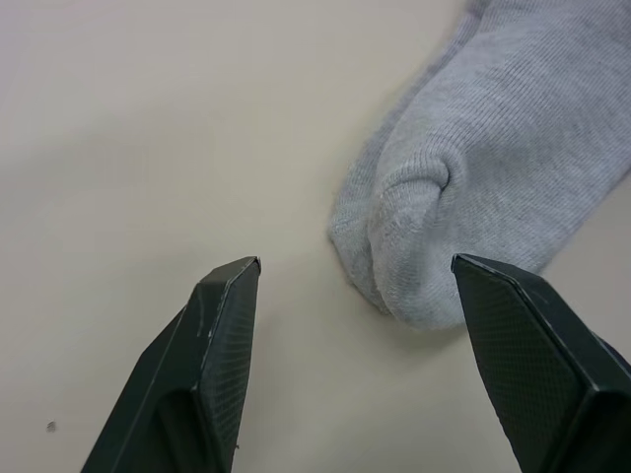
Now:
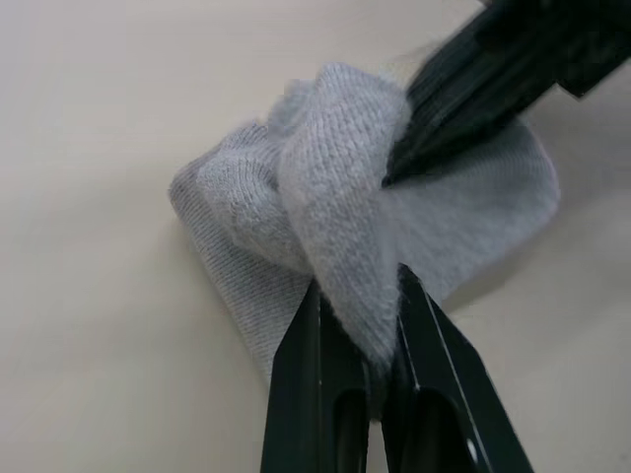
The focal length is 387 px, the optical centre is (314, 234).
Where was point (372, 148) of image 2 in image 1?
moved
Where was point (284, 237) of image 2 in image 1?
moved
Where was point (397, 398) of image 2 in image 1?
on the gripper
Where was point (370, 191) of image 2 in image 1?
moved
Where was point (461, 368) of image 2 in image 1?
on the gripper
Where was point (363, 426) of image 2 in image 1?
on the gripper
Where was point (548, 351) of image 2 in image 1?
out of view
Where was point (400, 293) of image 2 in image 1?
on the gripper
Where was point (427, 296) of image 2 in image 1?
on the gripper
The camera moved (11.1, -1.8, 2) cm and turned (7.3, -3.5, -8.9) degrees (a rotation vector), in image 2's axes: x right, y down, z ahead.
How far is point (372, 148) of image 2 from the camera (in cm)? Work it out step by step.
Match in image 1: it moved, so can't triangulate
Estimated depth ≈ 6.8 cm
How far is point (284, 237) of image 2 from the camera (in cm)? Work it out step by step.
Match in image 1: it moved, so can't triangulate
Estimated depth ≈ 7.9 cm
